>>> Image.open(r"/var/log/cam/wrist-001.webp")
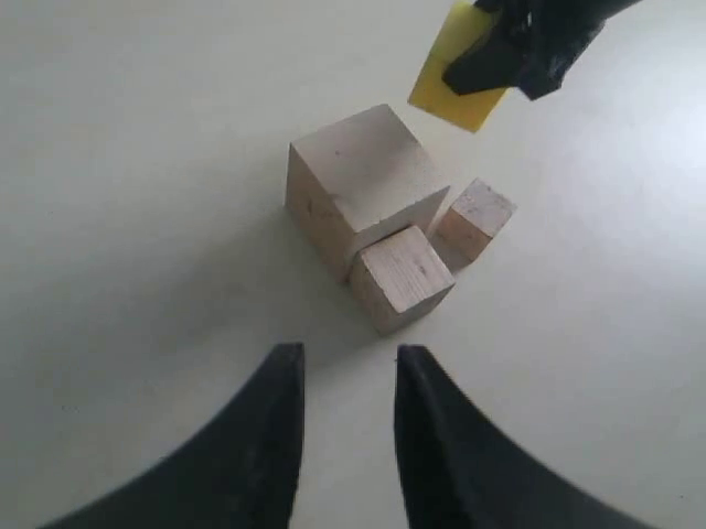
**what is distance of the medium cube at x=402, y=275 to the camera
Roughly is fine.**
36 cm, roughly.

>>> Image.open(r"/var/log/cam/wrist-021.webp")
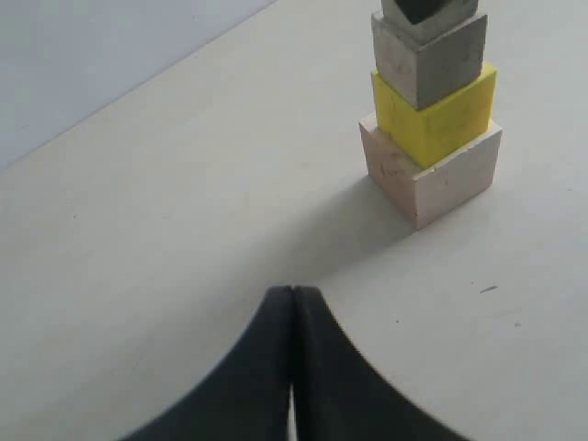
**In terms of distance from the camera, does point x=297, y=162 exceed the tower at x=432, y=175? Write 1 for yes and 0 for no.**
1

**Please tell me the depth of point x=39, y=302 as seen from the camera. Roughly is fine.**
It's about 48 cm away.

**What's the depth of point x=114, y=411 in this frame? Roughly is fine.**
That's 39 cm.

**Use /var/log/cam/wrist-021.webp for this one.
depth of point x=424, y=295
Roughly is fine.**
37 cm.

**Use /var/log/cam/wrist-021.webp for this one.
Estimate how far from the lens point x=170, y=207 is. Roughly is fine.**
Maybe 50 cm.

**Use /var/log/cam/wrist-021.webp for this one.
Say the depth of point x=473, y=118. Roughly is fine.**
Maybe 33 cm.

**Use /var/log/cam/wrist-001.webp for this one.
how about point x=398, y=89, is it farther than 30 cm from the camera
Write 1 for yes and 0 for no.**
1

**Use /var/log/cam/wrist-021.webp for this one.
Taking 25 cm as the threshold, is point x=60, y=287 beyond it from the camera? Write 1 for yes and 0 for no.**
1

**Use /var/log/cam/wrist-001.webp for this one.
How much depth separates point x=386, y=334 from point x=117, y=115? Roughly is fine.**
6 cm more distance.

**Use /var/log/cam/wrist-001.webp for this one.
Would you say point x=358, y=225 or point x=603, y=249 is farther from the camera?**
Farther: point x=603, y=249

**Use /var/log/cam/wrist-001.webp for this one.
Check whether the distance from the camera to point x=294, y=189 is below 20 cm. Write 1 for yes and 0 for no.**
0

